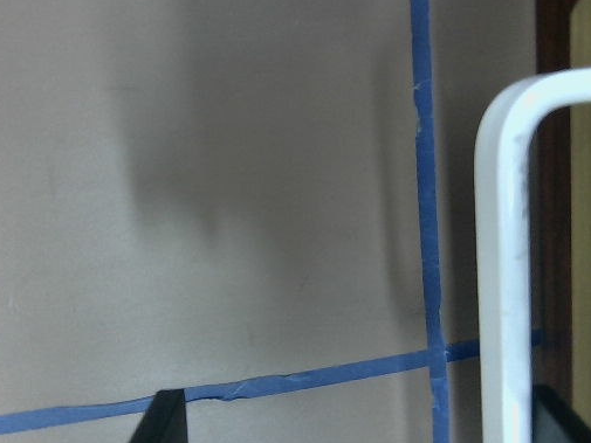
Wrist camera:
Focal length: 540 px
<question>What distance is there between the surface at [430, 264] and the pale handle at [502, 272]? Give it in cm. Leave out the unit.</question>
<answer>13.7</answer>
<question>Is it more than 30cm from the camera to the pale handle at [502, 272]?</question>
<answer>no</answer>
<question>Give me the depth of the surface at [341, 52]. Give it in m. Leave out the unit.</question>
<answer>0.264</answer>
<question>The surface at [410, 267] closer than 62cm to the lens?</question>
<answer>yes</answer>
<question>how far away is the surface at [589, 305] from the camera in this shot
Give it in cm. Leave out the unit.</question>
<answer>18.6</answer>
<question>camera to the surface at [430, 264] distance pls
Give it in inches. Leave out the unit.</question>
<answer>11.5</answer>
